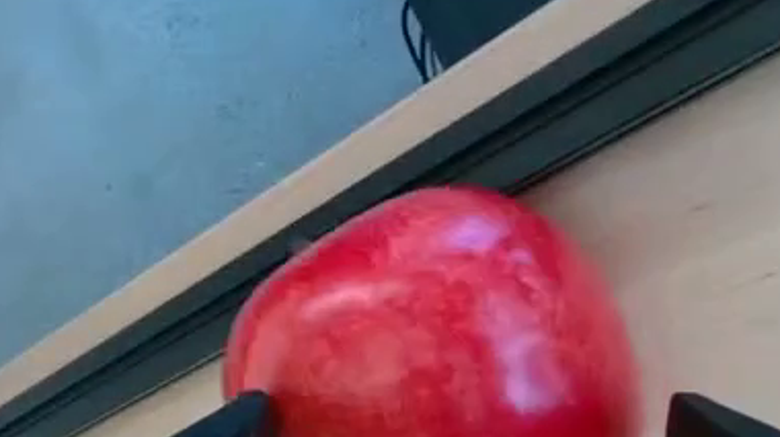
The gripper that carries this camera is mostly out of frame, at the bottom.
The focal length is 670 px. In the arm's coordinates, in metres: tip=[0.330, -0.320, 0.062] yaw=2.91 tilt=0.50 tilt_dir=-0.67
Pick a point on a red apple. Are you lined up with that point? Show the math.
Red apple: at (427, 339)
Spot straight below the gripper: (479, 419)
Gap right in the image ≈ -0.006 m
Gap up in the image ≈ 0.014 m
Image right, in the arm's axes = (cos(yaw), sin(yaw)) = (cos(2.91), sin(2.91)) = (-0.973, 0.230)
Image up, in the arm's axes = (-sin(yaw), cos(yaw)) = (-0.230, -0.973)
Move = gap right × image right + gap up × image up = -0.006 × (-0.973, 0.230) + 0.014 × (-0.230, -0.973) = (0.003, -0.015) m
Goal = tip + move = (0.330, -0.320) + (0.003, -0.015) = (0.333, -0.335) m
Distance to move = √(0.003² + (-0.015)²) = 0.015 m
Lined up (within 0.02 m)? 0.015 < 0.02, so yes
